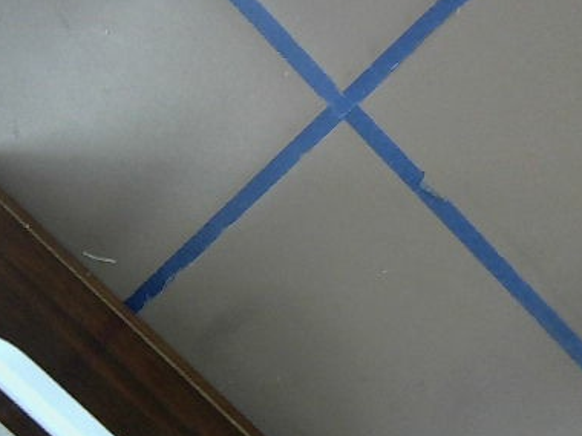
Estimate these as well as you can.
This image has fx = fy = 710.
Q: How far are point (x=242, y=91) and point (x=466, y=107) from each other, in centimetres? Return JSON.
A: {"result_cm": 11.1}
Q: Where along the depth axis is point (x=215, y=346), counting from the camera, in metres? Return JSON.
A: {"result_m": 0.387}
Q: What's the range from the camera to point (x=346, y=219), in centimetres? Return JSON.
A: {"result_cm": 36.6}
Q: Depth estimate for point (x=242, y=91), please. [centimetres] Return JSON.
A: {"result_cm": 36.0}
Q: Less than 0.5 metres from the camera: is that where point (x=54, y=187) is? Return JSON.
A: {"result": true}
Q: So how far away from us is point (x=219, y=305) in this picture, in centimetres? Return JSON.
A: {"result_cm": 38.3}
